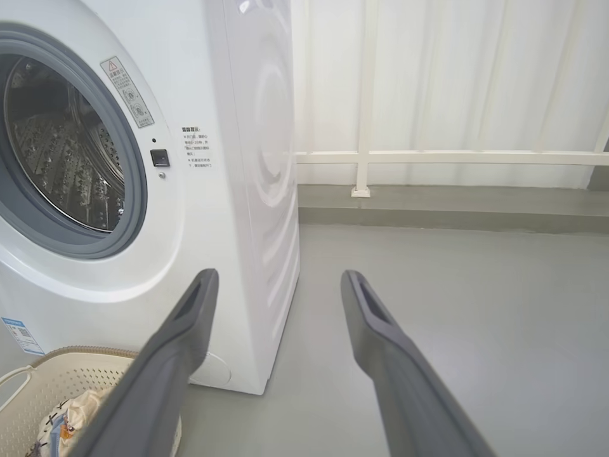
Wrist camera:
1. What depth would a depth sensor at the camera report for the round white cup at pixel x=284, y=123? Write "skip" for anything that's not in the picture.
skip
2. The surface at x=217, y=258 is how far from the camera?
It's roughly 42.2 cm from the lens.
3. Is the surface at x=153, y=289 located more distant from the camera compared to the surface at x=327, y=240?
No.
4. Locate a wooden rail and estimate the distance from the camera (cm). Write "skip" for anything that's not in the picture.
skip
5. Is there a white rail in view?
Yes.
